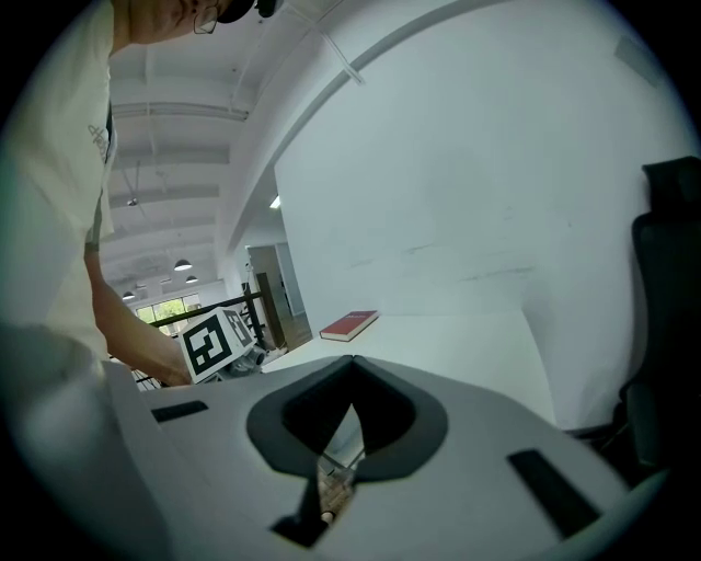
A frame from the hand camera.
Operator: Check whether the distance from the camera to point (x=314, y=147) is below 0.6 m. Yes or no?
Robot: No
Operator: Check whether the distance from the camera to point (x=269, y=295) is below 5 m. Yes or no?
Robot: Yes
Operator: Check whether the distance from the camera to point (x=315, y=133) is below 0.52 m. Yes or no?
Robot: No
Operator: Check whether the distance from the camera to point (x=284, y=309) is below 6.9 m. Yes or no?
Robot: Yes
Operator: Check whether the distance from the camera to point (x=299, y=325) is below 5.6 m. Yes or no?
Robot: Yes
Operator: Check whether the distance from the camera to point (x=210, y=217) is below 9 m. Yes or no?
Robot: Yes
